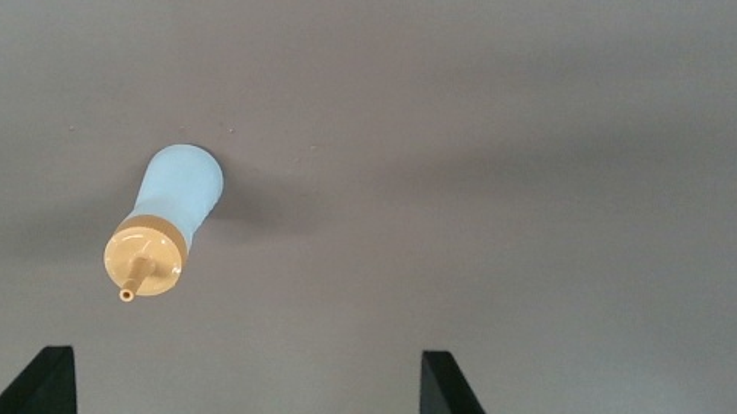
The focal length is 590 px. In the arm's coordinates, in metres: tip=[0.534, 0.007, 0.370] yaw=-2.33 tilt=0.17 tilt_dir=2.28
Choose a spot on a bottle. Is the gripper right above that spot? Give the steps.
Bottle: at (146, 251)
Where the gripper would land: (281, 97)
Error right in the picture ≈ -0.088 m
Error up in the picture ≈ -0.073 m
Picture right, in the arm's axes = (cos(yaw), sin(yaw)) = (cos(-2.33), sin(-2.33)) = (-0.688, -0.725)
Picture up, in the arm's axes = (-sin(yaw), cos(yaw)) = (0.725, -0.688)
Move = error right · picture right + error up · picture up = -0.088 · (-0.688, -0.725) + (-0.073) · (0.725, -0.688) = (0.008, 0.114) m
Target = tip + move = (0.534, 0.007) + (0.008, 0.114) = (0.542, 0.121) m
Length of the move = √(0.008² + 0.114²) = 0.114 m
Lined up (within 0.02 m)? 0.114 ≥ 0.02, so no
